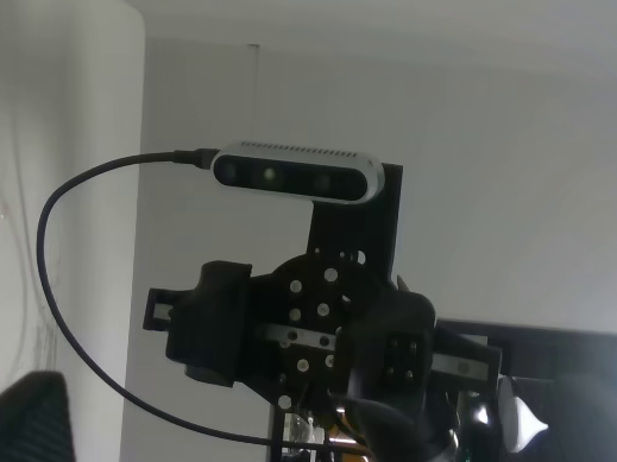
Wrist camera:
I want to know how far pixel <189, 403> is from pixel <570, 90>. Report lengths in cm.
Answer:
57.3 centimeters
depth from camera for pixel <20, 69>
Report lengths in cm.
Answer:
45.6 centimeters
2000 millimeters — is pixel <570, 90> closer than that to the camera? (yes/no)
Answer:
yes
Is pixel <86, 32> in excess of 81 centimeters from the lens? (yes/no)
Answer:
no
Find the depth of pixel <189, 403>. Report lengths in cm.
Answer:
85.1 centimeters
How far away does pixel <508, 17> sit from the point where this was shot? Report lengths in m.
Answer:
0.657 meters
